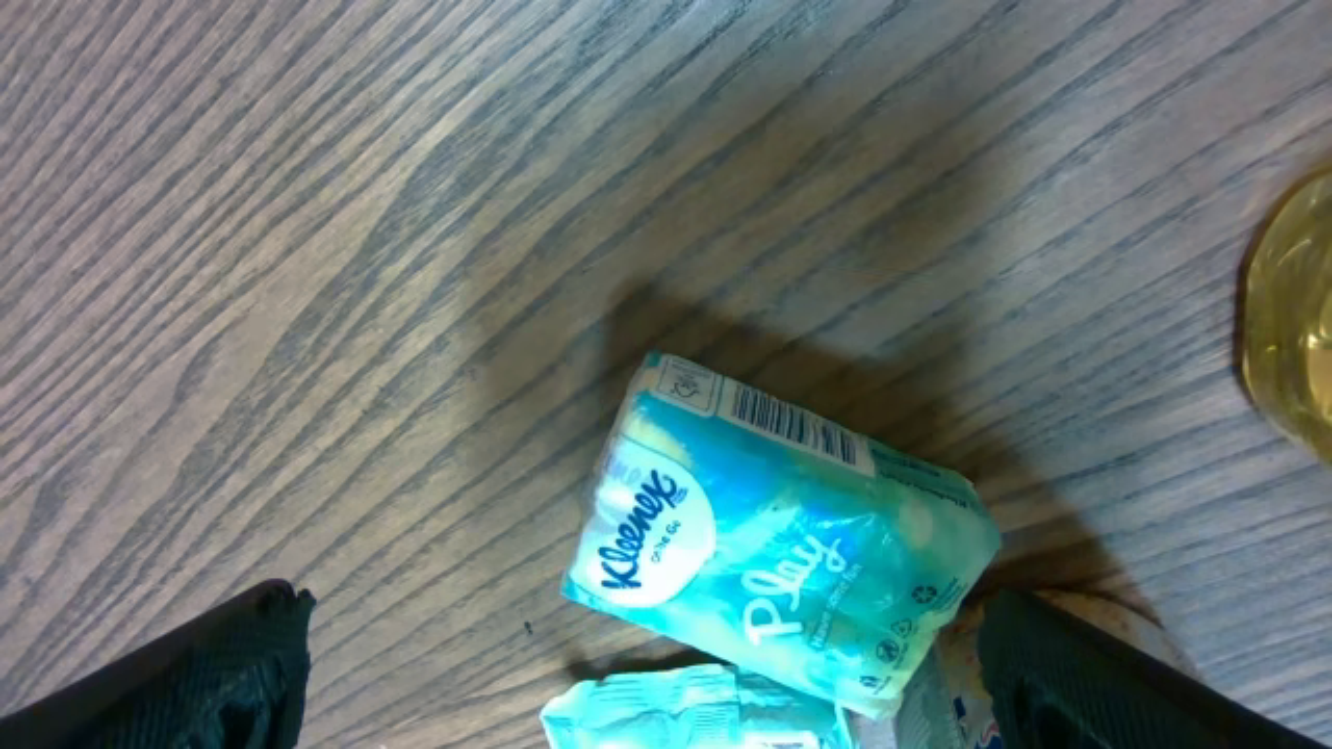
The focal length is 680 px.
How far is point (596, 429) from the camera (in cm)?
15.6
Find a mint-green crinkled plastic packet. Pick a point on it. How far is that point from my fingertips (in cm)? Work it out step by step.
Where the fingertips would meet: at (658, 619), depth ≈ 9.5 cm
Mint-green crinkled plastic packet: at (783, 544), depth ≈ 12.7 cm
Ahead = object depth - fingertip depth = 12.7 - 9.5 = 3.2 cm
Right of the fingertips ≈ 2.3 cm
Down from the fingertips ≈ -0.2 cm
Straight-line distance = sqrt(ahead^2 + right^2 + down^2) = sqrt(3.2^2 + 2.3^2 + (-0.2)^2) = 3.9 cm
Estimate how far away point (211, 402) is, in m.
0.170
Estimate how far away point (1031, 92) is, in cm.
11.7
